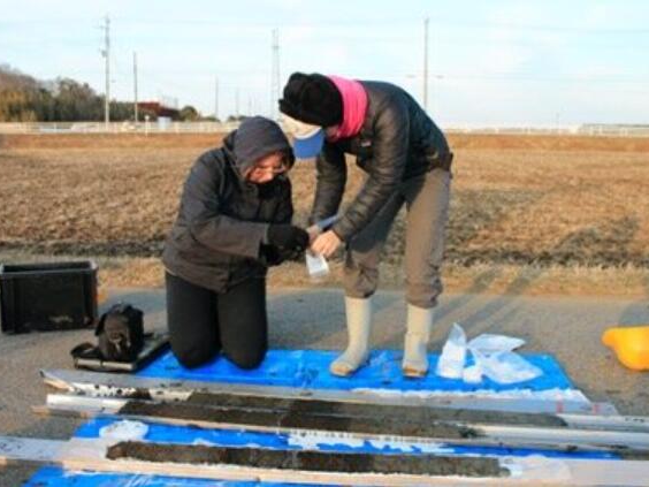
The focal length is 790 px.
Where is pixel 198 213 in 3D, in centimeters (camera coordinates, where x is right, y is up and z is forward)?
(-66, 16, 414)

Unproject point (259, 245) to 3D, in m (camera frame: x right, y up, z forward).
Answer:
(-0.33, -0.01, 4.05)

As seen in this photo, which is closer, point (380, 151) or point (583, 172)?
point (380, 151)

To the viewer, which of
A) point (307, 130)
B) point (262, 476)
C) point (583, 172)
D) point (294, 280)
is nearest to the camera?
point (262, 476)

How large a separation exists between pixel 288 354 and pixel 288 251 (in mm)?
825

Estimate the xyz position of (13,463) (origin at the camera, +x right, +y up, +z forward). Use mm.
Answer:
(-1257, -887, 3206)

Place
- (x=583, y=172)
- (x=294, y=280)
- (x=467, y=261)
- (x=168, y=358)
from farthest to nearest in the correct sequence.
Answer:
(x=583, y=172)
(x=467, y=261)
(x=294, y=280)
(x=168, y=358)

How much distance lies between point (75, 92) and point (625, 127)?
50598mm

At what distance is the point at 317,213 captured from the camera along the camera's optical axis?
448cm

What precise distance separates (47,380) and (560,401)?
8.61 ft

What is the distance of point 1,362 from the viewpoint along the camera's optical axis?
4.55 metres

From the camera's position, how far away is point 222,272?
4.42 metres

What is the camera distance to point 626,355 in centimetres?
454

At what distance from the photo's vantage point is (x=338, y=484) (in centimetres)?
303

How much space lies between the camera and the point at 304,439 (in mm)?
3433

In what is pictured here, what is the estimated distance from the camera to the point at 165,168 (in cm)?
2544

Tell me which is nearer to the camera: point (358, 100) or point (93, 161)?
point (358, 100)

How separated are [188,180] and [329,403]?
4.61 feet

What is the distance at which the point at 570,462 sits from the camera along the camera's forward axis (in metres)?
3.21

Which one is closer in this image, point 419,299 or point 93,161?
point 419,299

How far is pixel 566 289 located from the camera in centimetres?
657

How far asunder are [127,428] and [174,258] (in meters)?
1.22

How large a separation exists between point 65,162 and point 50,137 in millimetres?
16246
